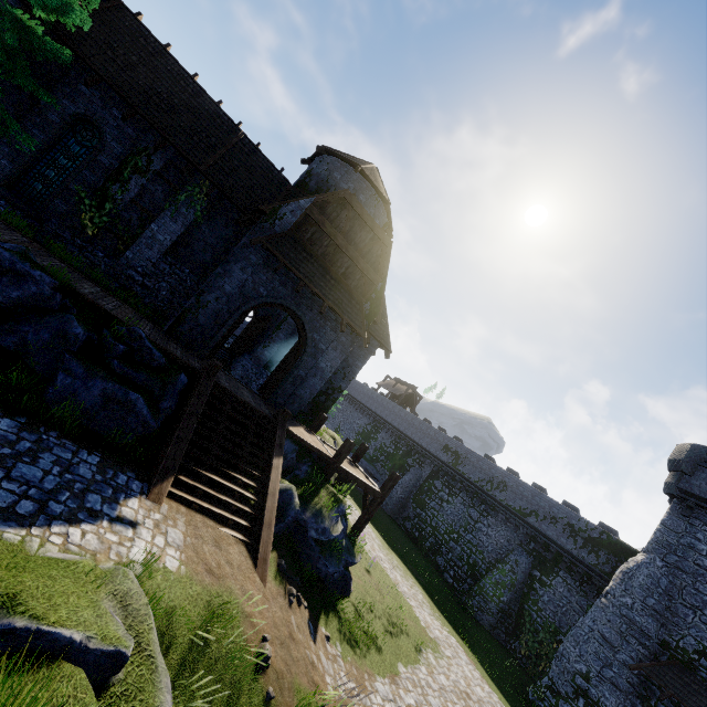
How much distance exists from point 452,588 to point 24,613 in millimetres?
32291

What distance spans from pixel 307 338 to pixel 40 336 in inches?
344

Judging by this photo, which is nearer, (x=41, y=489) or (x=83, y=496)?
(x=41, y=489)

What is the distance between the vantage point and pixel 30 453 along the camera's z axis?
20.5 feet

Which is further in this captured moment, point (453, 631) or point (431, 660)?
point (453, 631)

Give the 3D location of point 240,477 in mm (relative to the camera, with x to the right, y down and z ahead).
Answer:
(-3138, 3444, 9797)

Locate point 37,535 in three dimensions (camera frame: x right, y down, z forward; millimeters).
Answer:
(-4466, 2564, 4988)

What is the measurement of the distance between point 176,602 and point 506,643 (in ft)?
90.9

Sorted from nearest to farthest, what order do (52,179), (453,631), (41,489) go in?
1. (41,489)
2. (52,179)
3. (453,631)

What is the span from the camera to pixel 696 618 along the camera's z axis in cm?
1722

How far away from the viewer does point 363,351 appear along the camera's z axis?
65.5 ft

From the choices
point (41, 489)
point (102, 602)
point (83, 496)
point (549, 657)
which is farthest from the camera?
point (549, 657)

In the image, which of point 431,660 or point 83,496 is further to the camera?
point 431,660

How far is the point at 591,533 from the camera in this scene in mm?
24266

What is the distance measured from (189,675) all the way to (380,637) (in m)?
10.3

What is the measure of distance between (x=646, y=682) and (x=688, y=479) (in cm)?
1041

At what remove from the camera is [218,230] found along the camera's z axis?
51.3 feet

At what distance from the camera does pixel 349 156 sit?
19.7 meters

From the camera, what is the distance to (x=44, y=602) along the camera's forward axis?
369 centimetres

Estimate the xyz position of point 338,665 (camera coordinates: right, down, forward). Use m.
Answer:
(-0.43, 8.92, 10.11)

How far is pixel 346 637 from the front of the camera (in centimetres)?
1162

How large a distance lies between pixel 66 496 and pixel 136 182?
12666mm

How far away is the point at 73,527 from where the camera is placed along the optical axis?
18.1 feet
